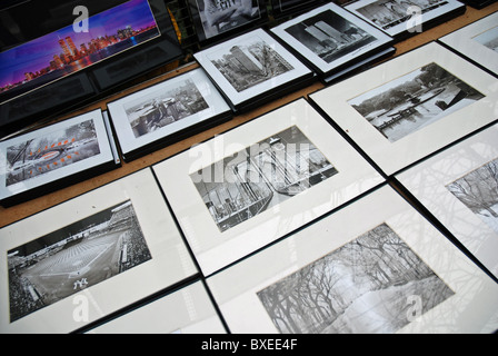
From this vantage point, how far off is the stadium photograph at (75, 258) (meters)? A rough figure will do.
Approx. 1.14 m.
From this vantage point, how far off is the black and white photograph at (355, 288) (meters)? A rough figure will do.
Approx. 1.05 m.
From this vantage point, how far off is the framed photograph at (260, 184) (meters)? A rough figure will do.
Approx. 1.20 m.
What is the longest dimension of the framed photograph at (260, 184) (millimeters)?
Approx. 424 mm.
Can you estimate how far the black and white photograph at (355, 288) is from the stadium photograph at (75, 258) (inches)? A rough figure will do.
Approx. 23 in.
